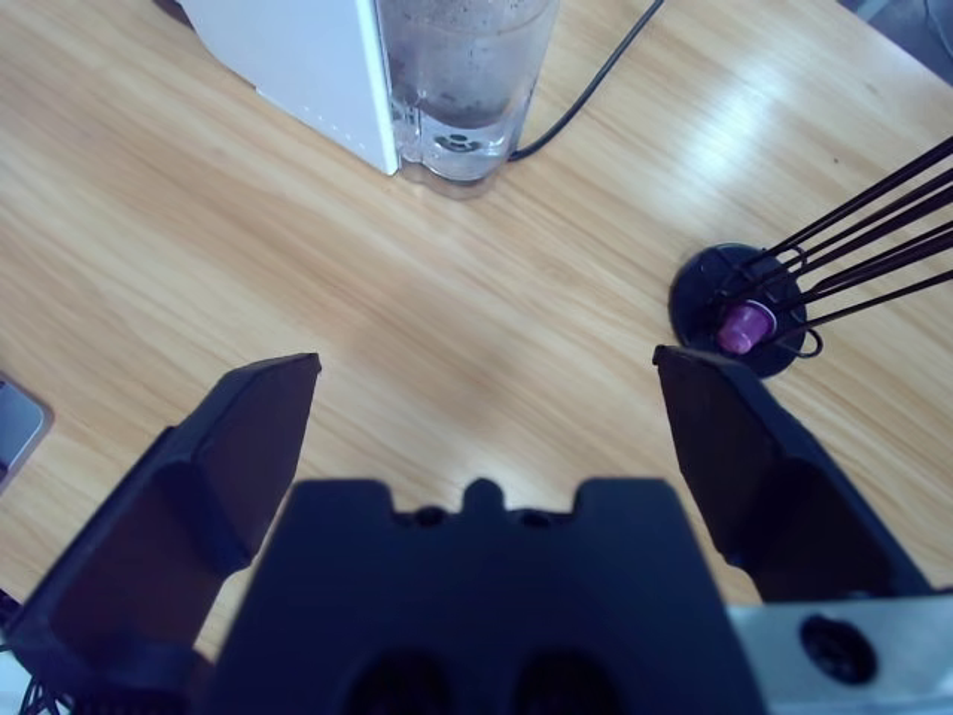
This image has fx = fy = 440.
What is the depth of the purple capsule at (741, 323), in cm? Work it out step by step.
Physical size ≈ 3.2 cm
Edges: (731, 309), (757, 345)
Size in pixels = √((757 − 731)² + (345 − 309)²) = 44 px
Distance = focal length × physical size / size in pixels = 440 × 3.2 / 44 = 32.0 cm
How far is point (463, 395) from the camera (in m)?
0.319
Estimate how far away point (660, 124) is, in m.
0.371
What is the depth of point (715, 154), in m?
0.371
